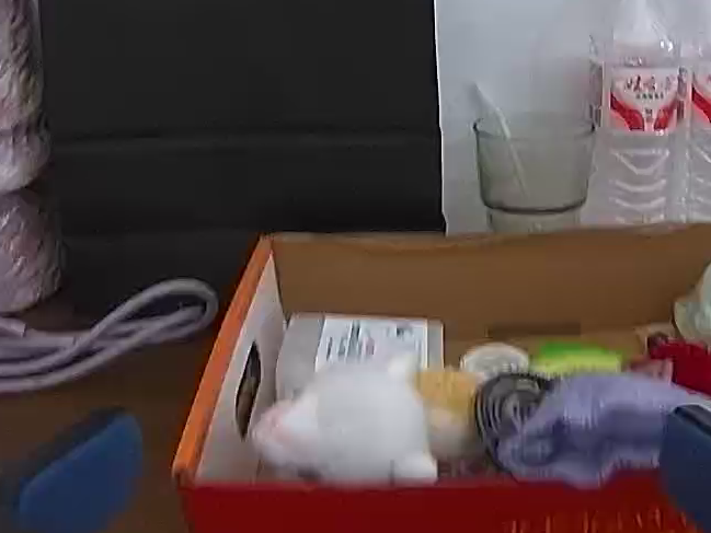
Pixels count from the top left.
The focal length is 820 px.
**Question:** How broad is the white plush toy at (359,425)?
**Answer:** roughly 4.1 centimetres

